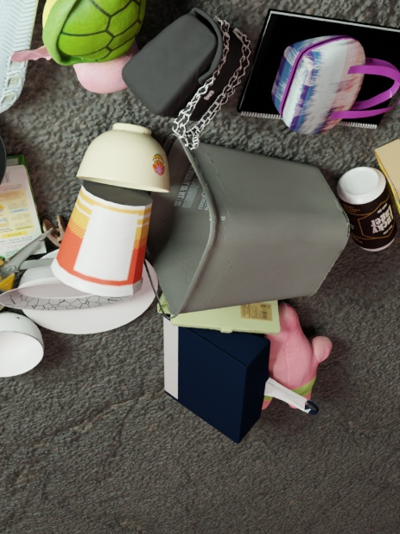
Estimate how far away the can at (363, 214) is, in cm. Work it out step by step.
Edge pixels: (355, 167), (382, 249)
True size ~ 13.0 cm
Size in pixels = sqrt((382 - 355)**2 + (249 - 167)**2) = 86 px
Focal length ~ 790 px
Depth = focal length * true size / size in pixels = 790 * 13.0 / 86 = 119.4 cm
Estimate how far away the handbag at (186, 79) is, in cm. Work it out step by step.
Edge pixels: (237, 28), (154, 114)
True size ~ 13.4 cm
Size in pixels = sqrt((237 - 154)**2 + (114 - 28)**2) = 120 px
Depth = focal length * true size / size in pixels = 790 * 13.4 / 120 = 88.2 cm
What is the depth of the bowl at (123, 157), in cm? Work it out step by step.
Edge pixels: (76, 175), (169, 175)
True size ~ 11.7 cm
Size in pixels = 169 - 76 = 93 px
Depth = focal length * true size / size in pixels = 790 * 11.7 / 93 = 99.4 cm
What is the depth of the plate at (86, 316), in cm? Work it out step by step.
Edge pixels: (19, 288), (154, 295)
True size ~ 20.5 cm
Size in pixels = sqrt((154 - 19)**2 + (295 - 288)**2) = 135 px
Depth = focal length * true size / size in pixels = 790 * 20.5 / 135 = 120.0 cm
